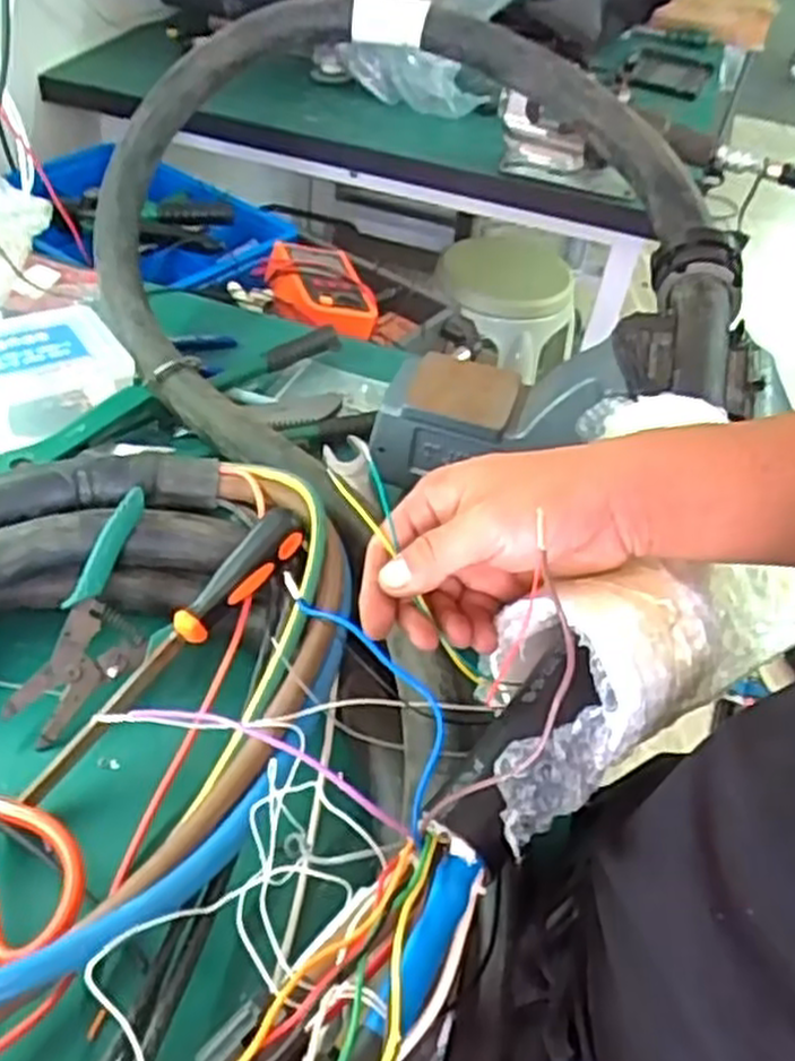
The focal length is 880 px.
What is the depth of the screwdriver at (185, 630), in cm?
55.0
